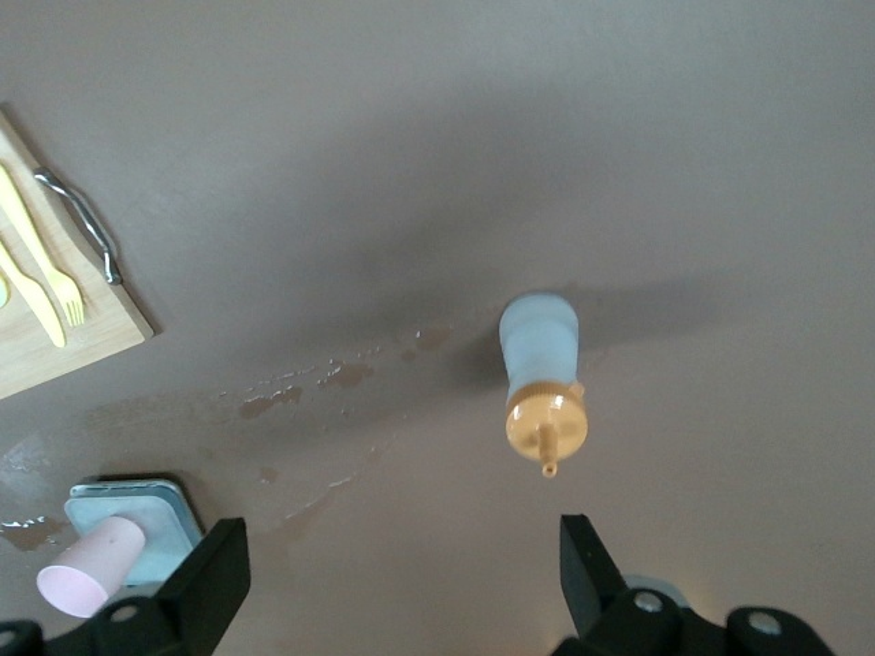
[request] L/R offset to the sauce bottle seen at (543, 376) from the tips? No need to be exact.
[reply] right by 8 cm
[request] How far does the camera sit from the sauce bottle seen at (543, 376)? No need to be exact.
[reply] 36 cm
